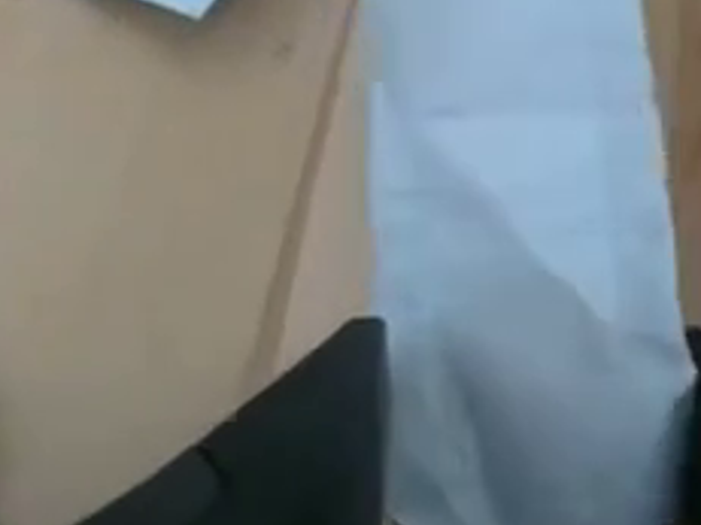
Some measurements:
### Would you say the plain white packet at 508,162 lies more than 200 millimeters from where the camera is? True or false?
false

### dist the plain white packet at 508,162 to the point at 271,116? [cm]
approx. 3.2 centimeters

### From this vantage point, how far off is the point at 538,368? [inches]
approx. 4.0 inches

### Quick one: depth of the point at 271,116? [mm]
approx. 124 millimeters

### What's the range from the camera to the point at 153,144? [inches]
approx. 4.9 inches

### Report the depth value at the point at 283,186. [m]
approx. 0.121 meters

